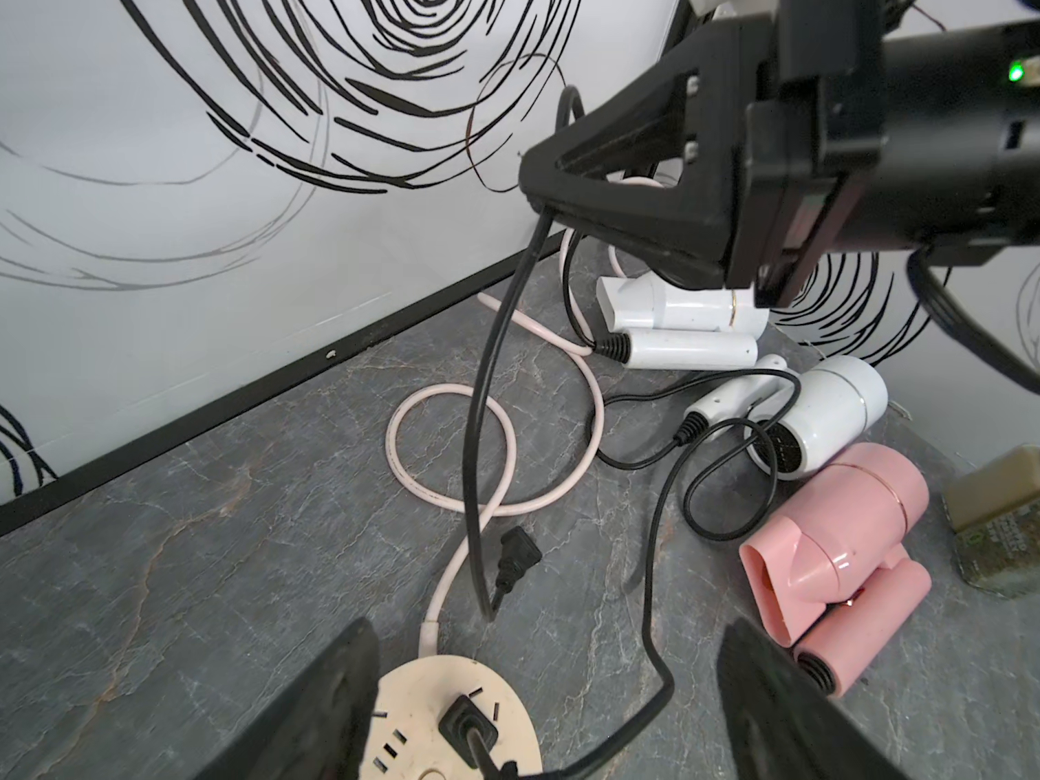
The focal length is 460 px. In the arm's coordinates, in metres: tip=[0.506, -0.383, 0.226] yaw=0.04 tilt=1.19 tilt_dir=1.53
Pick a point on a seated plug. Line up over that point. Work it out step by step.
Seated plug: at (464, 722)
Spot straight below the gripper: (483, 728)
Offset right in the picture ≈ -0.010 m
Offset up in the picture ≈ 0.002 m
Picture right, in the arm's axes = (cos(yaw), sin(yaw)) = (cos(0.04), sin(0.04)) = (0.999, 0.040)
Picture up, in the arm's axes = (-sin(yaw), cos(yaw)) = (-0.040, 0.999)
Move = offset right × picture right + offset up × picture up = -0.010 × (0.999, 0.040) + 0.002 × (-0.040, 0.999) = (-0.010, 0.002) m
Target = tip + move = (0.506, -0.383) + (-0.010, 0.002) = (0.496, -0.381) m
Distance to move = √((-0.010)² + 0.002²) = 0.010 m
Lined up before the move (within 0.02 m)? 0.010 < 0.02, so yes
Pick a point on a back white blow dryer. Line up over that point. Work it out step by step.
Back white blow dryer: at (675, 312)
Spot straight below the gripper: (483, 728)
Offset right in the picture ≈ 0.149 m
Offset up in the picture ≈ 0.292 m
Picture right, in the arm's axes = (cos(yaw), sin(yaw)) = (cos(0.04), sin(0.04)) = (0.999, 0.040)
Picture up, in the arm's axes = (-sin(yaw), cos(yaw)) = (-0.040, 0.999)
Move = offset right × picture right + offset up × picture up = 0.149 × (0.999, 0.040) + 0.292 × (-0.040, 0.999) = (0.137, 0.298) m
Target = tip + move = (0.506, -0.383) + (0.137, 0.298) = (0.643, -0.085) m
Distance to move = √(0.137² + 0.298²) = 0.328 m
Lined up before the move (within 0.02 m)? 0.328 ≥ 0.02, so no
